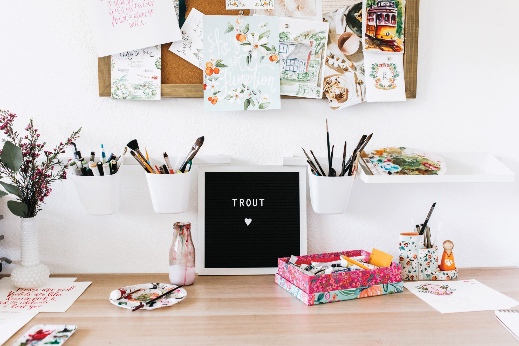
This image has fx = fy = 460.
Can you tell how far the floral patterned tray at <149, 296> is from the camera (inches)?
39.8 in

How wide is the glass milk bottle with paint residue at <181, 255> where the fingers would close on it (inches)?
2.3 in

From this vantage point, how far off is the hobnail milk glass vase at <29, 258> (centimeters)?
106.6 cm

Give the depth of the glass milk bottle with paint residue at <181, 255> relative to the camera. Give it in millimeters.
1079 mm

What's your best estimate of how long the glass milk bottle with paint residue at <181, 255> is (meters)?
0.144 m

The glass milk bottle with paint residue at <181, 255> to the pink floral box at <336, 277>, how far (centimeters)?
35.8 cm

